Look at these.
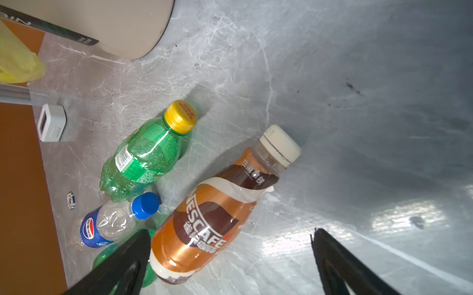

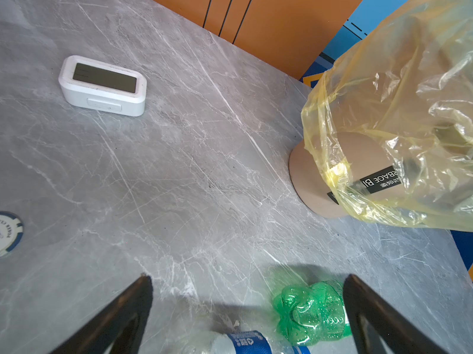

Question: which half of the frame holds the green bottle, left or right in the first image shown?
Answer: Left.

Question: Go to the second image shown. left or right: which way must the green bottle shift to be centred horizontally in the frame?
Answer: Left.

